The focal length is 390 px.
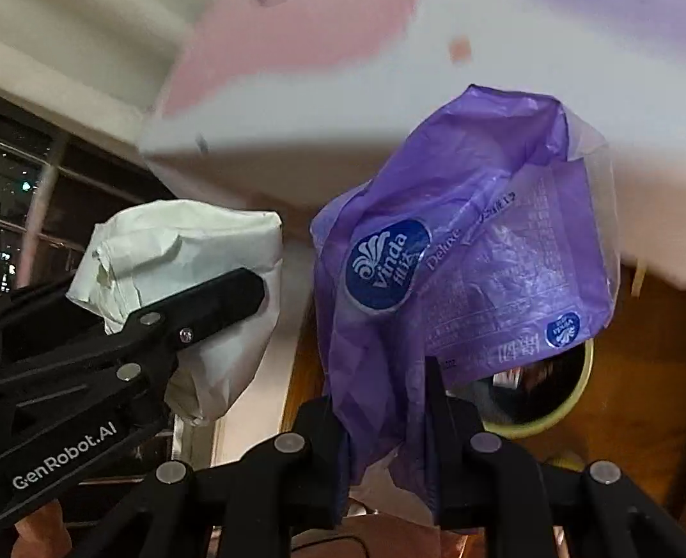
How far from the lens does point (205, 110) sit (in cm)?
27.9

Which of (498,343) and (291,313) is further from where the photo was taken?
(291,313)

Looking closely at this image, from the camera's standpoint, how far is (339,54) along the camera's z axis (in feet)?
0.641

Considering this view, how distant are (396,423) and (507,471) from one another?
0.110 feet

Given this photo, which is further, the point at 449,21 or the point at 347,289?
the point at 449,21

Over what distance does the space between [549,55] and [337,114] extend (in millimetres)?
105

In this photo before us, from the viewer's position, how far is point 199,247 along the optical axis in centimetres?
12.7

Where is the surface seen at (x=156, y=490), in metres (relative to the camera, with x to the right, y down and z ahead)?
(-0.038, 0.041, 0.063)

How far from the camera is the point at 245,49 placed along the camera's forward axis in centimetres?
26.8

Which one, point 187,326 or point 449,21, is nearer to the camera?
point 187,326

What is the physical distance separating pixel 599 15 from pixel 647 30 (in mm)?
23

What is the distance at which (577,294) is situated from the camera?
0.311 feet

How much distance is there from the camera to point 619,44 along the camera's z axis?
0.340ft

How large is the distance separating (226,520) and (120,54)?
56.7 cm

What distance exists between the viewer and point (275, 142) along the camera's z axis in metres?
0.218

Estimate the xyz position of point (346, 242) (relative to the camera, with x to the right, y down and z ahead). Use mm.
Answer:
(1, -9, 94)

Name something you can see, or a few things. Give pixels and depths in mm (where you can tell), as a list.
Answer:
- pale-rimmed bin [560,397]
- white paper [188,256]: 126 mm
- purple plastic tissue wrapper [463,242]

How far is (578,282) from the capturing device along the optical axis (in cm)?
9.4
